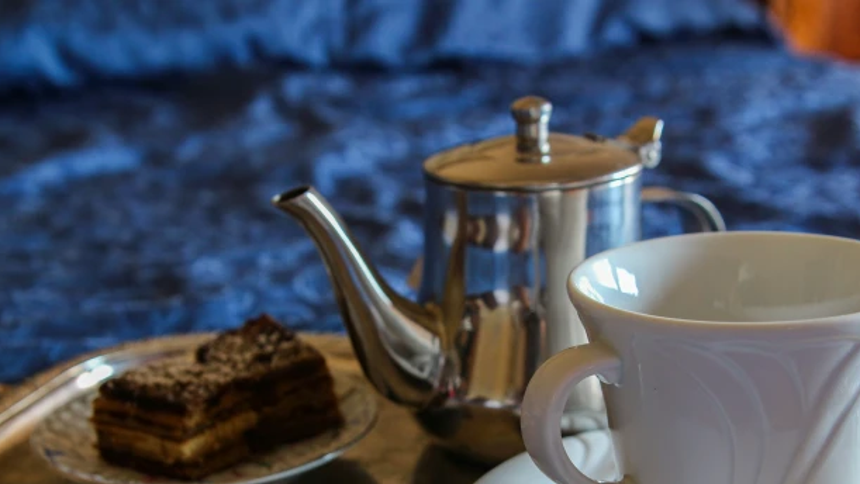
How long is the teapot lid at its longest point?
about 7.5 centimetres
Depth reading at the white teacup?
about 42.7 centimetres
